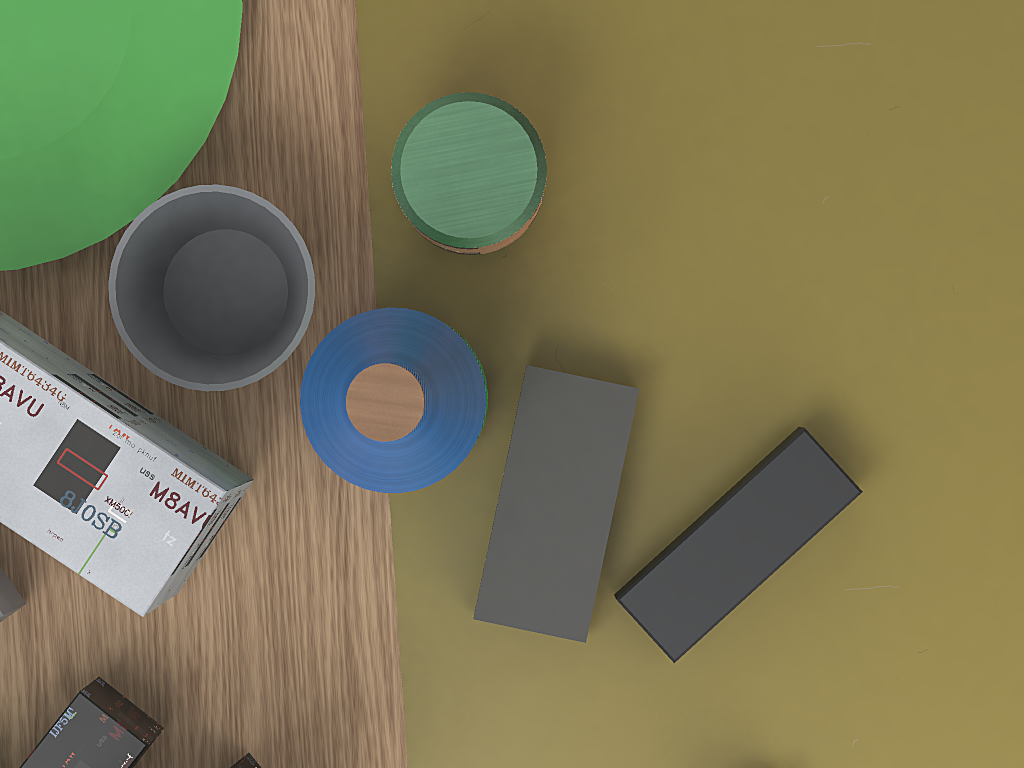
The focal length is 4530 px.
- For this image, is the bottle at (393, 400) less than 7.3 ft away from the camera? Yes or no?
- yes
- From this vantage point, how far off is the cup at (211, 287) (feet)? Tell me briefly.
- Roughly 6.7 ft from the viewpoint.
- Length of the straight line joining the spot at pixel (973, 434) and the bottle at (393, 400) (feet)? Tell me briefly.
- roughly 1.3 ft
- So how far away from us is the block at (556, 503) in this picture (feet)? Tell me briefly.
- 6.6 ft, roughly.
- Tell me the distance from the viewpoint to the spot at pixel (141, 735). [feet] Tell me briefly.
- 6.4 ft or so.
